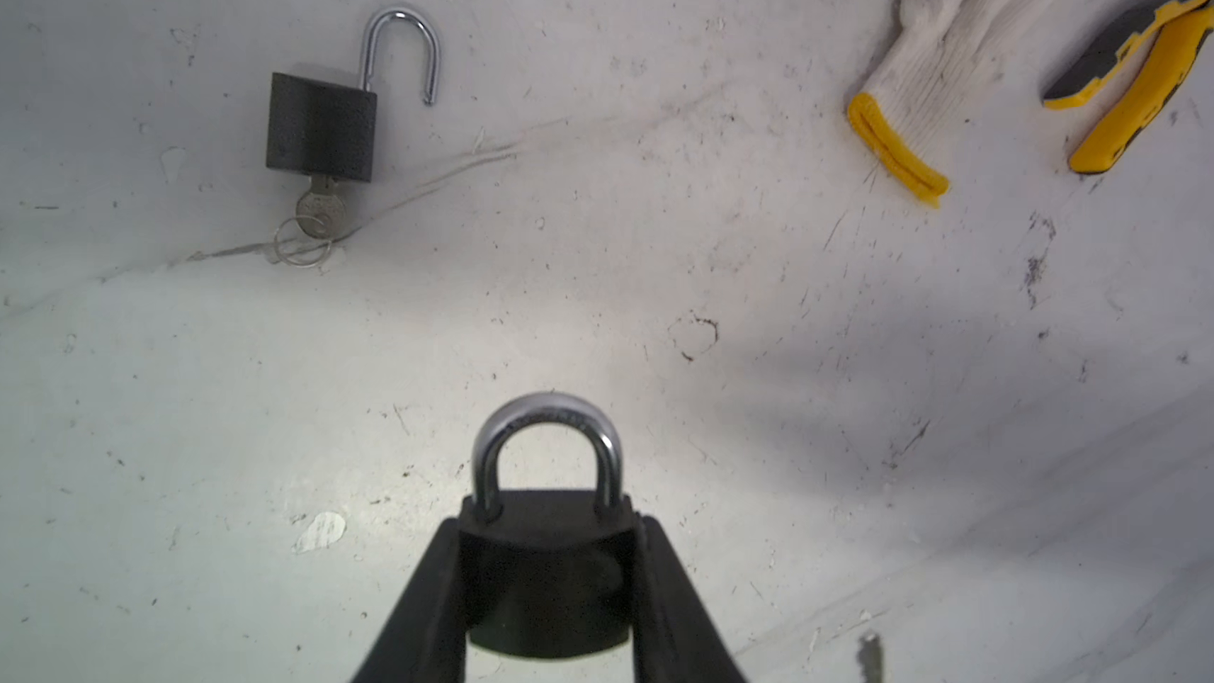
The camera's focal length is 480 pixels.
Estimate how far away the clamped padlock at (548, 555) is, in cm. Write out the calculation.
Real size ≈ 4.5 cm
Edge pixels: (548, 393), (548, 657)
Size in pixels = 657 - 393 = 264 px
Depth = focal length · real size / size in pixels = 480 · 4.5 / 264 = 8.2 cm
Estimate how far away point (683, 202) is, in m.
0.20
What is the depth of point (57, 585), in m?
0.15
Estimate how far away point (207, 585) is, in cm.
16.7
